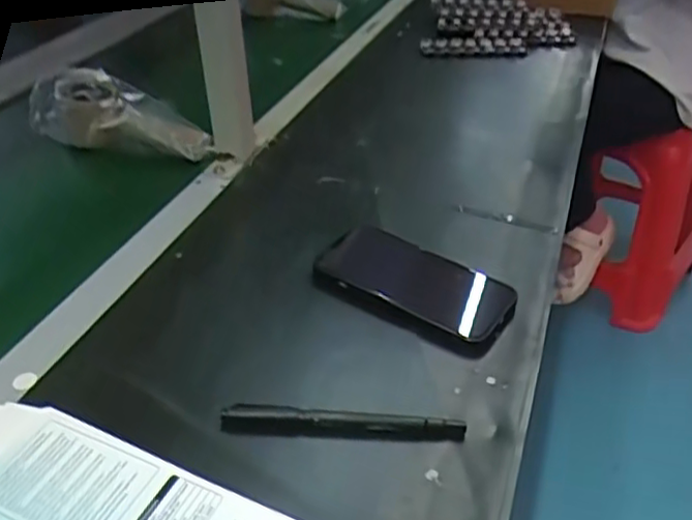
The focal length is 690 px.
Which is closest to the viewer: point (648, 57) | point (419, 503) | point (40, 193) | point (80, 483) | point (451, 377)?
point (80, 483)

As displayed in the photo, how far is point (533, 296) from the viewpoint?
533 mm

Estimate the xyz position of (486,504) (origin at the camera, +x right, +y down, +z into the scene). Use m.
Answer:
(0.081, 0.140, 0.396)

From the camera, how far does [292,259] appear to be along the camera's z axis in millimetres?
583

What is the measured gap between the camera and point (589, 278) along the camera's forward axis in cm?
152.8

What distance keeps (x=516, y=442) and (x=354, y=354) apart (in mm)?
122

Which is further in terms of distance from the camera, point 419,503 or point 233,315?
point 233,315

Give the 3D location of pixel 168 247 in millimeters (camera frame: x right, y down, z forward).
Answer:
(-148, -11, 576)

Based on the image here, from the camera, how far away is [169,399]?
44.5cm

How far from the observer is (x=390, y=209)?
64.2cm

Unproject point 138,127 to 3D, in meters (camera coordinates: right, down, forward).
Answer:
(-0.206, -0.131, 0.686)

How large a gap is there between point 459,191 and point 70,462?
0.59 metres

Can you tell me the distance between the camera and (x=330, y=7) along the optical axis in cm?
112.4

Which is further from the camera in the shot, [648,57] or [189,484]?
[648,57]

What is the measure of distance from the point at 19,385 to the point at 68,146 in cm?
34.9

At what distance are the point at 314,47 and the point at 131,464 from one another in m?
0.90

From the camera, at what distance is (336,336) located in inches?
19.54

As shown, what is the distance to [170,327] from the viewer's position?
0.51 m

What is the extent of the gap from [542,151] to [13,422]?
0.63 m

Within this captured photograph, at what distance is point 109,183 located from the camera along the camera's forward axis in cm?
72.9

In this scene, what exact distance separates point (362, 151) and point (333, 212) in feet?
0.43

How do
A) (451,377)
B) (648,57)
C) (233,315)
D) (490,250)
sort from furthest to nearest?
(648,57), (490,250), (233,315), (451,377)

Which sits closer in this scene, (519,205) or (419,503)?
(419,503)
